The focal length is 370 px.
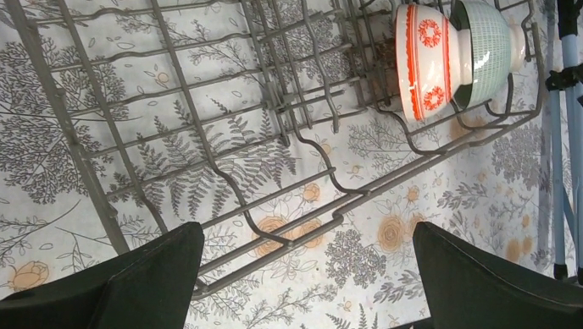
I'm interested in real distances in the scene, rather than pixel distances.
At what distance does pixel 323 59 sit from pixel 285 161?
0.354 ft

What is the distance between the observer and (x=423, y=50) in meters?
0.30

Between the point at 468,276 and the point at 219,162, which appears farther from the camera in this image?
the point at 219,162

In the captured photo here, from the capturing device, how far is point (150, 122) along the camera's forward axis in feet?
0.91

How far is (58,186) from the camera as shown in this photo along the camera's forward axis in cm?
25.0

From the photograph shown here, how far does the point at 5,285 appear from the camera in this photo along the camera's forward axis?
23.6 centimetres

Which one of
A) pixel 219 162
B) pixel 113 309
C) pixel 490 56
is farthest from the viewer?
pixel 490 56

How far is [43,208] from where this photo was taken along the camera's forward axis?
0.25 meters

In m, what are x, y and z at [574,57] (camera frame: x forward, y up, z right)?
(0.539, 0.168, 0.440)

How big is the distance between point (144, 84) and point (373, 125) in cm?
22.3

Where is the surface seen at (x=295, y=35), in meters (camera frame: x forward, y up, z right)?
(0.338, 0.118, 0.004)

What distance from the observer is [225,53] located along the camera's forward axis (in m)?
0.31

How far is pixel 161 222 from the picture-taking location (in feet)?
0.91

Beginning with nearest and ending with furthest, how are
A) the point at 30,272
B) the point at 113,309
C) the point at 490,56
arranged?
1. the point at 113,309
2. the point at 30,272
3. the point at 490,56

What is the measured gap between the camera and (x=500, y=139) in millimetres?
501

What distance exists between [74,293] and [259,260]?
0.15 meters

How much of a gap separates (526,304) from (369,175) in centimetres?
31.6

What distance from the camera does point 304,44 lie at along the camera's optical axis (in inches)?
13.52

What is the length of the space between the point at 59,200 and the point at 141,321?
19.2cm

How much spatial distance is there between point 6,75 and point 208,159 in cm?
13.4

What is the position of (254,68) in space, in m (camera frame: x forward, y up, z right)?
(0.319, 0.083, -0.031)

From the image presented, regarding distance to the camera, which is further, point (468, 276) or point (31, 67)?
point (31, 67)

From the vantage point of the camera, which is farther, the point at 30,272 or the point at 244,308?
the point at 244,308
